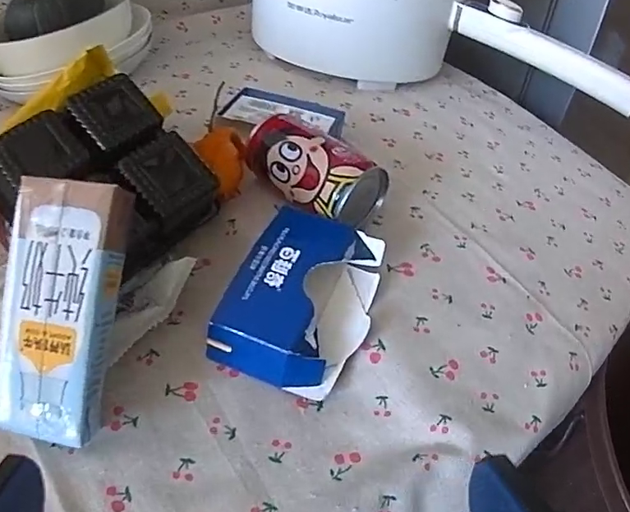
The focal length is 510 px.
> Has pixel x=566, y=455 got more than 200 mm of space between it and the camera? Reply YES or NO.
YES.
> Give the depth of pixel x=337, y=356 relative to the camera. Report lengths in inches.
~10.5 in.
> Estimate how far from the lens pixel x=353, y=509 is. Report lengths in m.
~0.206 m.
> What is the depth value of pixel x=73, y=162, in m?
~0.249 m.
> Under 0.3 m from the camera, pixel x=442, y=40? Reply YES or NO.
NO.
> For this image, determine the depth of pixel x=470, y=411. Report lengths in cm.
~24.7 cm.
